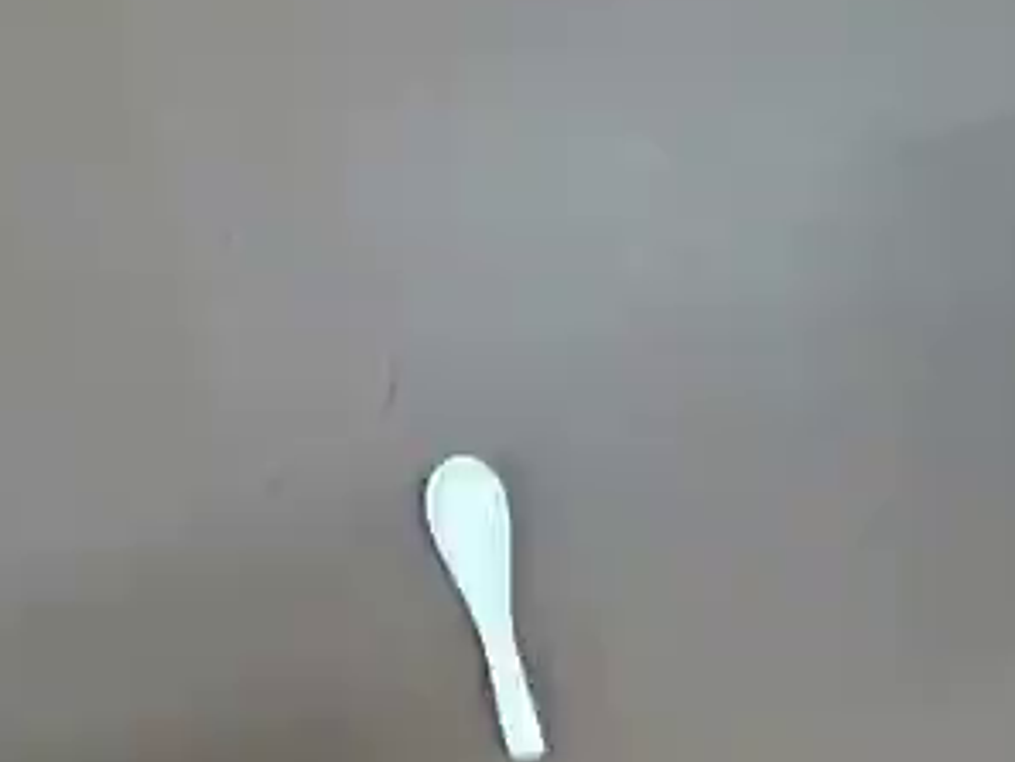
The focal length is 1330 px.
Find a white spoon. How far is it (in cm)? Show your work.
Position in the image: (469, 510)
Opposite edges: (458, 456), (507, 753)
Span in the image = √((507 − 458)² + (753 − 456)²) = 301 px
Physical span ≈ 14.3 cm
Distance = focal length × physical span / span in the image = 1330 × 14.3 / 301 = 63.2 cm
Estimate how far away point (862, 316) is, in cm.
60.4
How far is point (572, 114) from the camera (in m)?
0.593
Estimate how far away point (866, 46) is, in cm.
59.0
